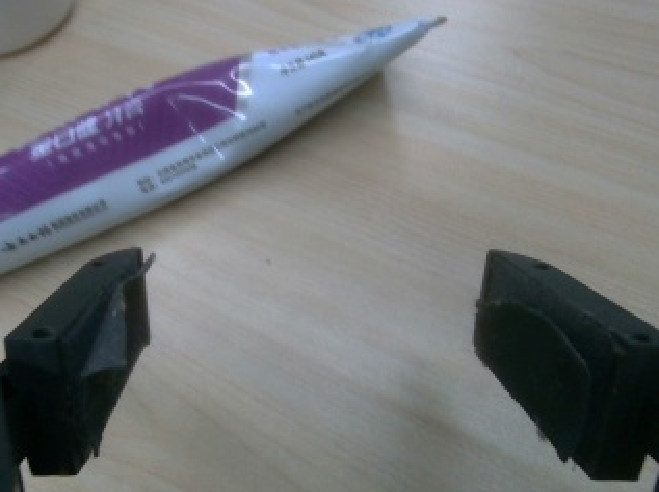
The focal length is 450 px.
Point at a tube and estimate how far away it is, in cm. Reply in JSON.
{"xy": [148, 146], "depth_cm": 14.3}
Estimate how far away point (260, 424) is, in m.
0.123
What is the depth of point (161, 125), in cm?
14.4
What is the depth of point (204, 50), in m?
0.202
